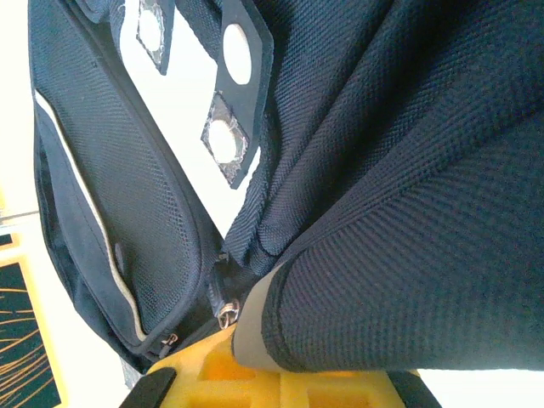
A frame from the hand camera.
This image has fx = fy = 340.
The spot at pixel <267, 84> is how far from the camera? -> approx. 8.3 centimetres
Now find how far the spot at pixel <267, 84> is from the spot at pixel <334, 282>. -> approx. 5.2 centimetres
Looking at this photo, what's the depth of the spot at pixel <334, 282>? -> approx. 5.6 centimetres
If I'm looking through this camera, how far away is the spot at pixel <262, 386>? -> approx. 5.7 centimetres
